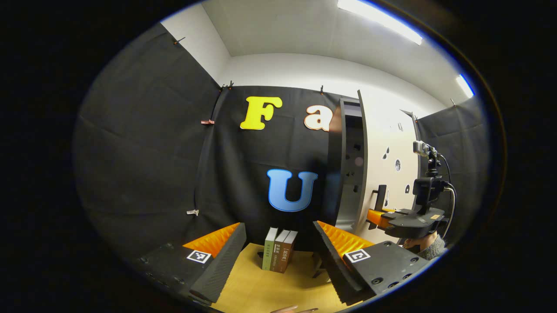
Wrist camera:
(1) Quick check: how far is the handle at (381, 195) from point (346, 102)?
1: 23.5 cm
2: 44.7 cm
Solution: 2
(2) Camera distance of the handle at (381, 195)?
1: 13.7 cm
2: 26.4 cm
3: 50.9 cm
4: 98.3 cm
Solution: 2
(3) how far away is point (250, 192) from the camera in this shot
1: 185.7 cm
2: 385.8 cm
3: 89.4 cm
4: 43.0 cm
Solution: 3
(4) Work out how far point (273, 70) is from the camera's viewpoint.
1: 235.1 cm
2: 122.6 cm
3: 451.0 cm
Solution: 2
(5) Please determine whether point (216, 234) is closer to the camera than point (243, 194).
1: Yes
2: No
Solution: 1
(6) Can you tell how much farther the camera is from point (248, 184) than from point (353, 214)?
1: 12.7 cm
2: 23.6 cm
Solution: 2
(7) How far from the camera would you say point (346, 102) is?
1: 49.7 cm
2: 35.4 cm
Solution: 1
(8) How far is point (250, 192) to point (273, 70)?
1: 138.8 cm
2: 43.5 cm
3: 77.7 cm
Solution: 1
